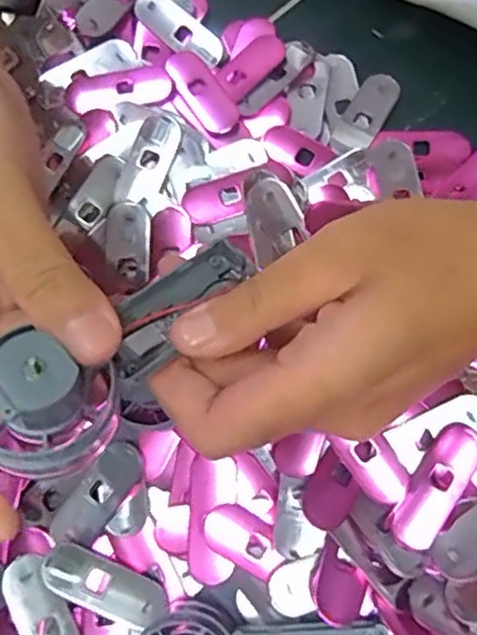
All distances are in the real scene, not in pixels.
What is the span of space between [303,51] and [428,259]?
163 mm

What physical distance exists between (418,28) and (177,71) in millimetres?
121

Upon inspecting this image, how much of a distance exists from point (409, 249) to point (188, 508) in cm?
14.2

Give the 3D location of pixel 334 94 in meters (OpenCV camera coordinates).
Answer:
(0.047, -0.108, 0.293)

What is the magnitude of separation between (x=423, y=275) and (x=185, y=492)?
14.0 cm

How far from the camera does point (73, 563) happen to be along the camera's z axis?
0.26m

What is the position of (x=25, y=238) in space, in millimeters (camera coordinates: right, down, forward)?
(-57, -22, 174)

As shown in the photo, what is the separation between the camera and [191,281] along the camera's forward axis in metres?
0.21

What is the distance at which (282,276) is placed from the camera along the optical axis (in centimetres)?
18.8

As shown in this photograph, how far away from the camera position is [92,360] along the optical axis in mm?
176

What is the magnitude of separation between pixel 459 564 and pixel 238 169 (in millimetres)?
186

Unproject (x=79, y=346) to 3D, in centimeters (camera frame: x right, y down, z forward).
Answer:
(-4.2, 0.7, 17.5)

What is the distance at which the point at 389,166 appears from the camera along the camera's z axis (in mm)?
274

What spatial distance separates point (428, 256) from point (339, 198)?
10.5cm

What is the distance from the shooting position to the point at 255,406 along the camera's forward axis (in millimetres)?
174

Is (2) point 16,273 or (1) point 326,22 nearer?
(2) point 16,273

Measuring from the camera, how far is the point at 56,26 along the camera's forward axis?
1.007 feet

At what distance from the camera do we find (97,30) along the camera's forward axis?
299 millimetres

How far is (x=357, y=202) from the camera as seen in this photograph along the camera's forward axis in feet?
0.89
